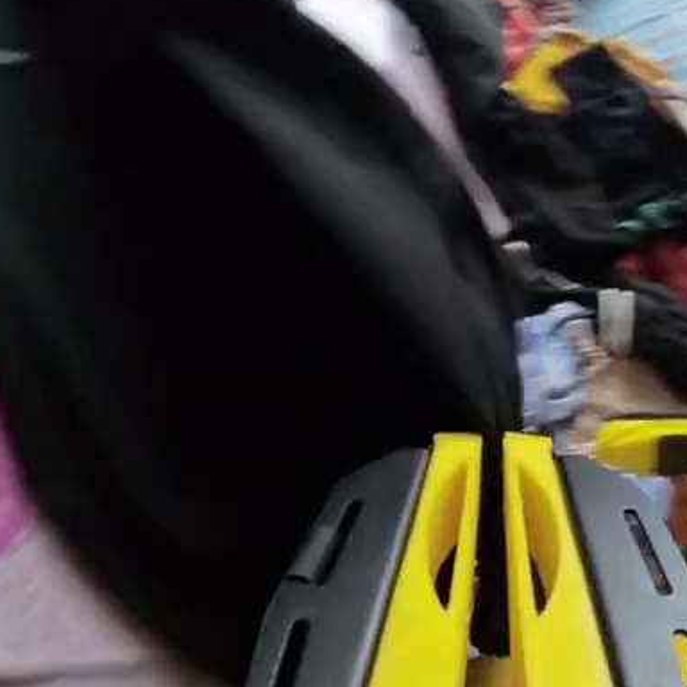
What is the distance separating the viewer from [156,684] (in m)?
0.256

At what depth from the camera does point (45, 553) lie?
25.1 cm

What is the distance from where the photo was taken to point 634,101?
0.885 metres

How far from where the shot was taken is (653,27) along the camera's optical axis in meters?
1.485

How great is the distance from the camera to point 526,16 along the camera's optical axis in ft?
3.530

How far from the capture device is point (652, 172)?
894 mm

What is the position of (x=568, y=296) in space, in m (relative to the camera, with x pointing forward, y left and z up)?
(0.750, -0.349, 0.085)

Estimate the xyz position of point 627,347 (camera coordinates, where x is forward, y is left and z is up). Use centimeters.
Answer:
(69.2, -42.9, 0.6)

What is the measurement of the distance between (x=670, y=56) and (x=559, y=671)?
200.3cm

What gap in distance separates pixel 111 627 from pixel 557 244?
0.812 metres

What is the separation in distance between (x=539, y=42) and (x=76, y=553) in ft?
4.026

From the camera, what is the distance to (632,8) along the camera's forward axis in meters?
1.609

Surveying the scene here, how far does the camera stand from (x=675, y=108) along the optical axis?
0.869 metres

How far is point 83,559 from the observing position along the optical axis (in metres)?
0.260

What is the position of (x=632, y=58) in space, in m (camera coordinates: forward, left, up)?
(1.018, -0.646, 0.742)

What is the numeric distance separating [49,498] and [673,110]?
118.9cm
